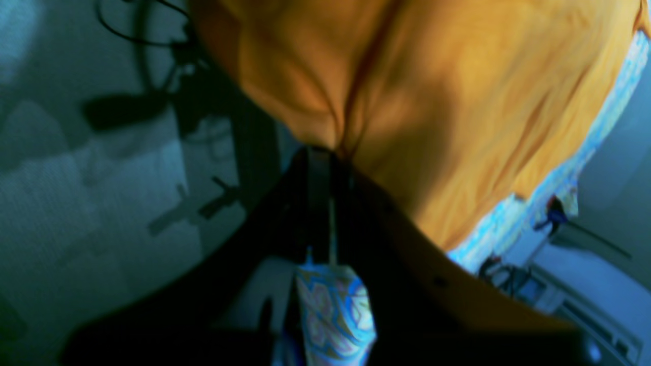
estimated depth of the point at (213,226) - 1.032 metres
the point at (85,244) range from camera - 0.784 metres
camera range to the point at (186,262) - 1.041 metres
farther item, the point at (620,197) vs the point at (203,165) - The point at (203,165)
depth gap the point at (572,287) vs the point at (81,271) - 1.945 metres
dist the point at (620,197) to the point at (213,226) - 1.180 metres
